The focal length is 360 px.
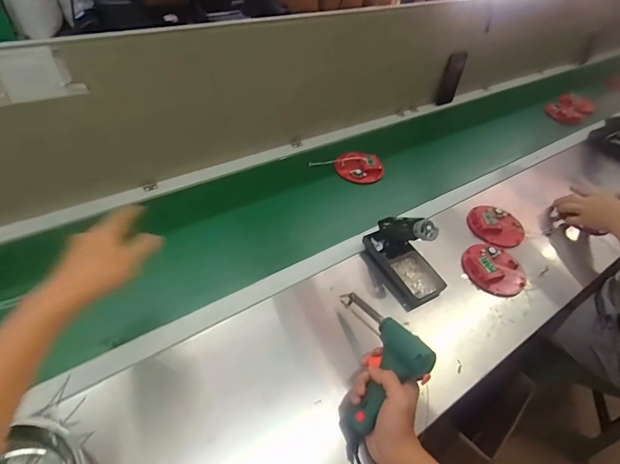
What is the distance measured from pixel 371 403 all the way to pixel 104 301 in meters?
0.77

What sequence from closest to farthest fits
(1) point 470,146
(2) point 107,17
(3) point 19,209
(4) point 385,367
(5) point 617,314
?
1. (4) point 385,367
2. (5) point 617,314
3. (3) point 19,209
4. (1) point 470,146
5. (2) point 107,17

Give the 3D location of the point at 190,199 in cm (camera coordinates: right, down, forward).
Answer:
(-32.9, -9.0, 98.7)

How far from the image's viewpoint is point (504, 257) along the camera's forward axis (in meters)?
0.73

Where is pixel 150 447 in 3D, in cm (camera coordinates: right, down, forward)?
(-27.2, 36.7, 61.3)

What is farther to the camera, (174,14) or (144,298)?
(174,14)

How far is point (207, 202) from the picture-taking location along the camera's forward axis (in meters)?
0.99

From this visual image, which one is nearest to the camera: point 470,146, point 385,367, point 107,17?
point 385,367

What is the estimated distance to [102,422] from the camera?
60.0cm

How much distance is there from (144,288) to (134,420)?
17.41 inches

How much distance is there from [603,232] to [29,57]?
113.2 centimetres

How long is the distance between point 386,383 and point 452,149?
895mm

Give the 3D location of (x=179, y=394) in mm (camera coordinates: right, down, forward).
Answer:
(-239, 298, 658)

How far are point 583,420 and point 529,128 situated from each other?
857 millimetres

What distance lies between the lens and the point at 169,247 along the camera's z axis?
3.345 ft

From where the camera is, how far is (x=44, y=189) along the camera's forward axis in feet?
3.02

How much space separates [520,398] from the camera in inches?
34.92

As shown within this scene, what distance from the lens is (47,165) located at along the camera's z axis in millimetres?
909

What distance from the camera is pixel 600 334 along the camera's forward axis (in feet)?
2.66

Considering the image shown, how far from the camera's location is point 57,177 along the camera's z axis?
92.9 centimetres

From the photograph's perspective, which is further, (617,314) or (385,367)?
(617,314)

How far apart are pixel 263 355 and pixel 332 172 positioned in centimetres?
45.0

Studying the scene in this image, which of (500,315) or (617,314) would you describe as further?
(617,314)
